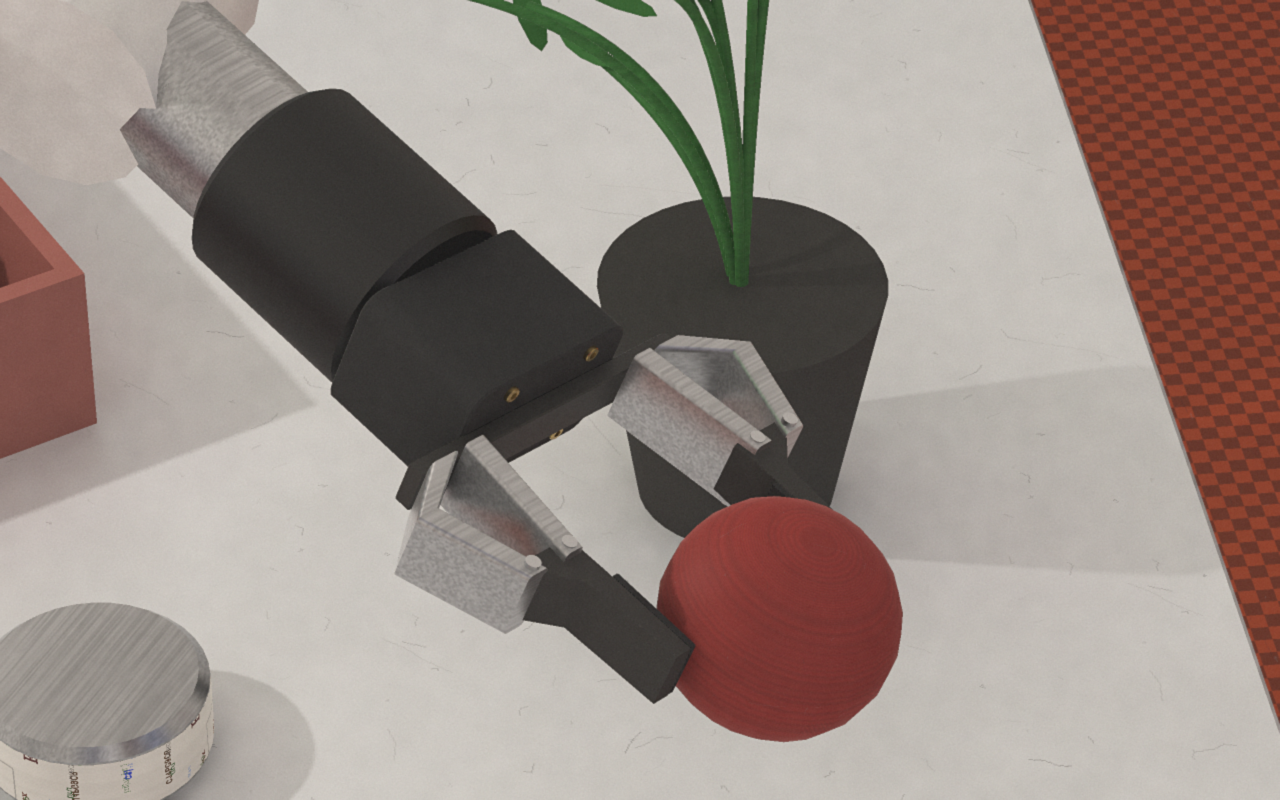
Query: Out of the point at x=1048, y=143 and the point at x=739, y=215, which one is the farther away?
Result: the point at x=1048, y=143
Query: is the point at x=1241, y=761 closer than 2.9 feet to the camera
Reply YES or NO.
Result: NO
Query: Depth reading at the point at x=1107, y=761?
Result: 5.3 feet
